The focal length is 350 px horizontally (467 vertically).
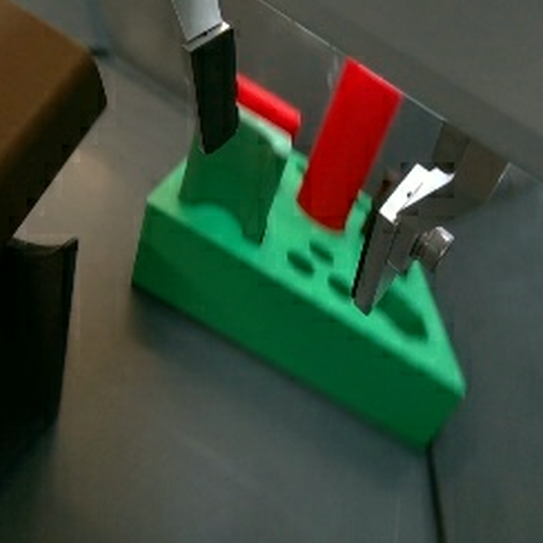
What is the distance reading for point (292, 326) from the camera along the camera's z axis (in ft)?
0.759

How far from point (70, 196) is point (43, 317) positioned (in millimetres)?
160

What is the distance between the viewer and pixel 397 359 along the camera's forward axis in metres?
0.229

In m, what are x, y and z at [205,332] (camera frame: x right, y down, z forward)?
(-0.045, 0.031, 0.238)

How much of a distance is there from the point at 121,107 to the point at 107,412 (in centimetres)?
33.4

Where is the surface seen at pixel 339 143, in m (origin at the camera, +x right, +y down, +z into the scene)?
(0.055, -0.078, 0.281)

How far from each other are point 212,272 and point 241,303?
2.5 centimetres

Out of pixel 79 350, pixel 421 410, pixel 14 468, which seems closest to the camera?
pixel 14 468

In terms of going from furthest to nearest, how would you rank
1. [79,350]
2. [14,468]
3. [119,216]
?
1. [119,216]
2. [79,350]
3. [14,468]

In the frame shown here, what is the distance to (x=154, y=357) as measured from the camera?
0.207 metres

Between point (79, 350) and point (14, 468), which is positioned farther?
point (79, 350)

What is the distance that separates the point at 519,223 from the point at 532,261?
0.254 ft

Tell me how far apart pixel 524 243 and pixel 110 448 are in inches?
16.48

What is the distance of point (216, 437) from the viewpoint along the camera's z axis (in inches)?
7.51

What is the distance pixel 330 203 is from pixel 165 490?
207 mm

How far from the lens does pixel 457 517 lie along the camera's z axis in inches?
8.17

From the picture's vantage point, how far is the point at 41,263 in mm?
126

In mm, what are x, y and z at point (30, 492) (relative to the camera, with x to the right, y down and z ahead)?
(-97, 67, 139)

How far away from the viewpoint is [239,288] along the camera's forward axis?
0.227 meters

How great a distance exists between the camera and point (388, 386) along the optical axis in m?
0.238

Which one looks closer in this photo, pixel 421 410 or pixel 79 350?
pixel 79 350

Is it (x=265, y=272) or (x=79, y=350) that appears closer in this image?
(x=79, y=350)

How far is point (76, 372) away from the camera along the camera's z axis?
0.180 metres
